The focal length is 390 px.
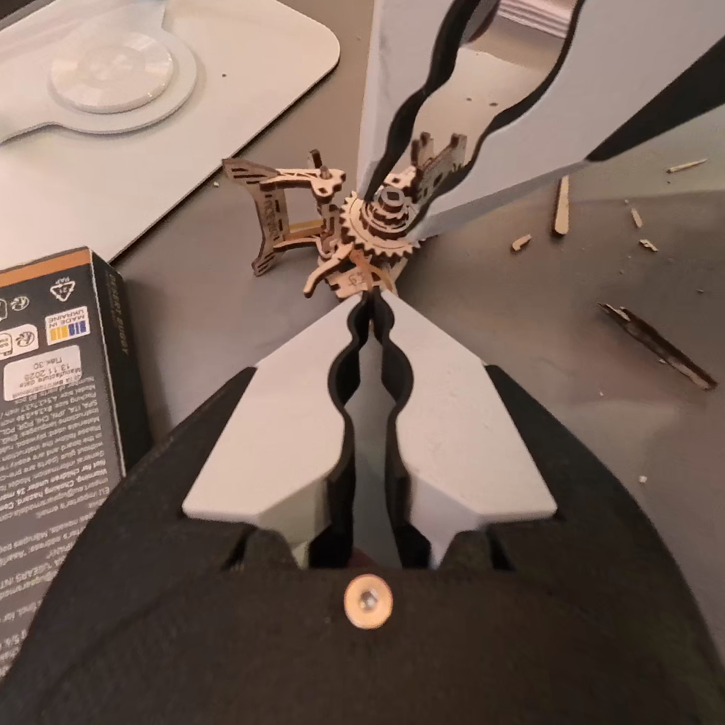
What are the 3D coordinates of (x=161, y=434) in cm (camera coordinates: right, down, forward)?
(-7.9, 2.8, 15.9)

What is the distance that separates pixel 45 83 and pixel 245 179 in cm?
16.9

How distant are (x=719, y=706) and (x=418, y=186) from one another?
6.02 inches

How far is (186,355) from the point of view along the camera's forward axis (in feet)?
0.554

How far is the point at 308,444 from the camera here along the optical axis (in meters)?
0.077

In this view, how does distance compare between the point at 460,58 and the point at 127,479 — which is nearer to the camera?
the point at 127,479

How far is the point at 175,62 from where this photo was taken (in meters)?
0.210

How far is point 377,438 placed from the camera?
16.1 cm

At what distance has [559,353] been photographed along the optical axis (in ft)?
0.571

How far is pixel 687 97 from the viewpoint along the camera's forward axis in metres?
0.074

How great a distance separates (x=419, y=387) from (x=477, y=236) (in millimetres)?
133

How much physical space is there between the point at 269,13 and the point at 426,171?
0.615ft

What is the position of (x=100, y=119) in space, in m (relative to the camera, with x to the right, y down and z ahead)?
(-0.136, -0.127, 0.196)

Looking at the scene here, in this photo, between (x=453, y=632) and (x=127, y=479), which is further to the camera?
(x=127, y=479)

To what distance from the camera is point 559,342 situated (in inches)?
6.91

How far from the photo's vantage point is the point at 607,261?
0.621 feet

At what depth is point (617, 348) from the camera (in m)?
0.175

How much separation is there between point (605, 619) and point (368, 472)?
4.27 inches

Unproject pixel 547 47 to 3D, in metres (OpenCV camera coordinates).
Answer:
(0.123, -0.209, 0.237)

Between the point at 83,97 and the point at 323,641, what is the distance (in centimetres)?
26.5

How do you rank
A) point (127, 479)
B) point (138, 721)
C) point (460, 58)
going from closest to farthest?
point (138, 721) → point (127, 479) → point (460, 58)

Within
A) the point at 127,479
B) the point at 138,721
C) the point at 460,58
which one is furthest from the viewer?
the point at 460,58
